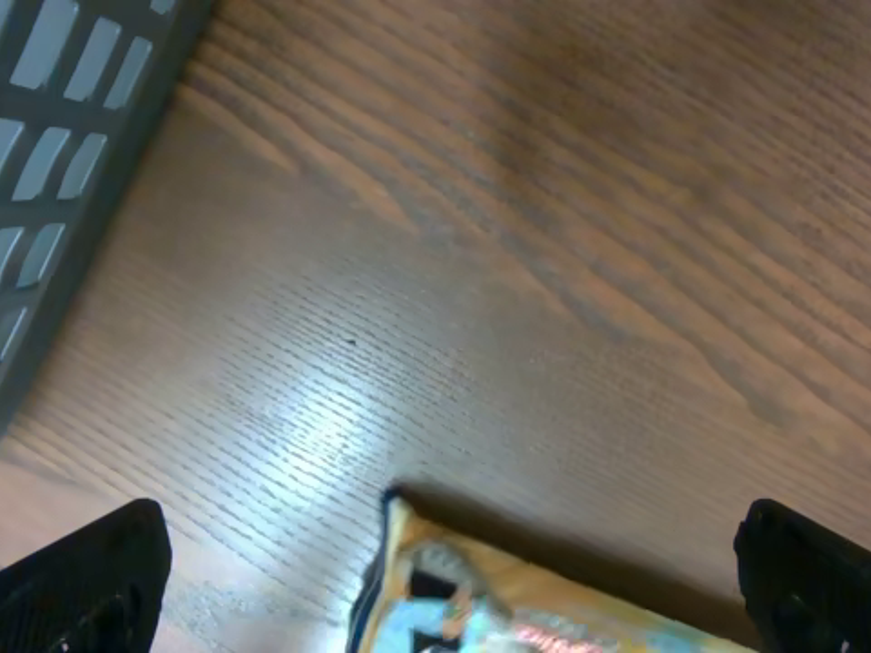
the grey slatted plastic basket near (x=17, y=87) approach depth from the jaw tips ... 9.6 centimeters
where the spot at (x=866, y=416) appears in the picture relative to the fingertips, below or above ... above
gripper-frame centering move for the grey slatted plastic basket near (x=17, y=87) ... left by 11.3 centimeters, up by 6.1 centimeters
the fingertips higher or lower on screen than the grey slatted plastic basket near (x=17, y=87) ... lower
